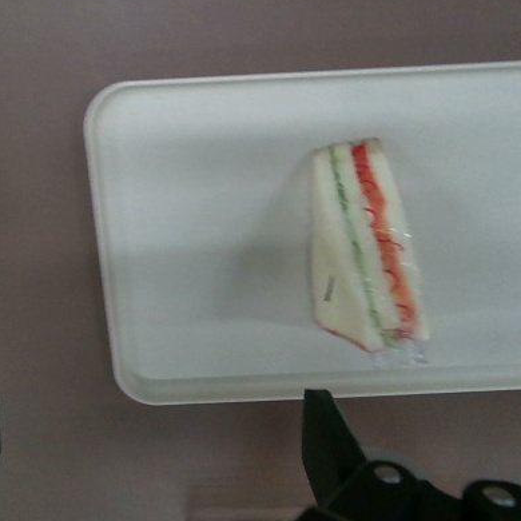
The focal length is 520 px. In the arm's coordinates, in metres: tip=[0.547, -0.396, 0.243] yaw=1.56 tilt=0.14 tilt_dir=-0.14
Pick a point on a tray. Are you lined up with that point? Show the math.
Tray: pixel (500, 148)
Spot straight below the gripper: (180, 203)
Offset right in the picture ≈ 0.233 m
Offset up in the picture ≈ 0.041 m
Picture right, in the arm's axes = (cos(yaw), sin(yaw)) = (cos(1.56), sin(1.56)) = (0.011, 1.000)
Picture up, in the arm's axes = (-sin(yaw), cos(yaw)) = (-1.000, 0.011)
Move = offset right * picture right + offset up * picture up = 0.233 * (0.011, 1.000) + 0.041 * (-1.000, 0.011) = (-0.038, 0.233) m
Target = tip + move = (0.547, -0.396) + (-0.038, 0.233) = (0.509, -0.163) m
Distance to move = sqrt((-0.038)^2 + 0.233^2) = 0.236 m
Lined up (within 0.02 m)? 0.236 >= 0.02, so no
